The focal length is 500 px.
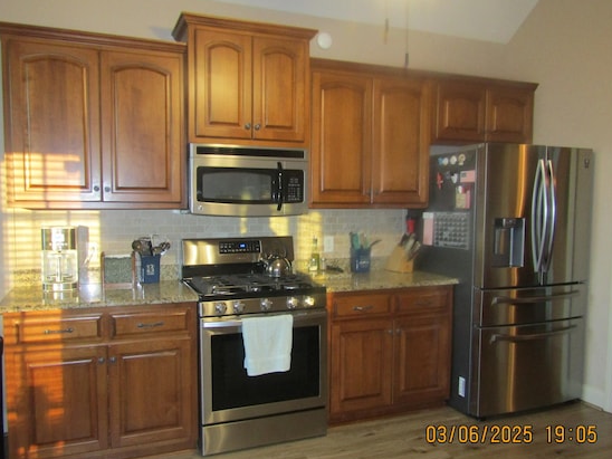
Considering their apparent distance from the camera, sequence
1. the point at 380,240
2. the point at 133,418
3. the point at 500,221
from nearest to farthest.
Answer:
the point at 133,418, the point at 500,221, the point at 380,240

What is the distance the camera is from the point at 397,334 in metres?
3.30

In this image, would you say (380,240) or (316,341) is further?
(380,240)

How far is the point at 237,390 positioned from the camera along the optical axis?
282 cm

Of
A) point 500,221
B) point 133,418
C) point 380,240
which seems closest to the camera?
point 133,418

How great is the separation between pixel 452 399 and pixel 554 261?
116 centimetres

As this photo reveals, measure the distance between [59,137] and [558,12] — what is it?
11.9 feet

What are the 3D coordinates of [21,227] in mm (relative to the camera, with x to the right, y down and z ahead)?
(-1721, -14, 2965)

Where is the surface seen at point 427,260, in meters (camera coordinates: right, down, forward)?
(0.89, 0.23, 3.73)

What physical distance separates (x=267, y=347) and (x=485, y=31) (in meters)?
3.12

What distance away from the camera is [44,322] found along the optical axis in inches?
97.4

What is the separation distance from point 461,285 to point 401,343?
0.57 metres

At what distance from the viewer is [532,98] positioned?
4038mm

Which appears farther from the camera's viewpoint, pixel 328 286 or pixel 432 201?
pixel 432 201

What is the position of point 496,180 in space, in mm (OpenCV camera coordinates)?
(1199, -309, 3218)

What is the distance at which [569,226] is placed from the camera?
346cm

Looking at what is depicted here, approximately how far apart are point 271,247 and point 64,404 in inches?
63.2

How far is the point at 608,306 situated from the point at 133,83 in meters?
3.42

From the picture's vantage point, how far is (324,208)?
11.1 ft

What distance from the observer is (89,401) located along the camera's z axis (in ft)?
8.45

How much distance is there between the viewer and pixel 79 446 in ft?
8.44

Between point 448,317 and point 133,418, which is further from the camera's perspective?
point 448,317

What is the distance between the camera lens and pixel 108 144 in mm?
2817
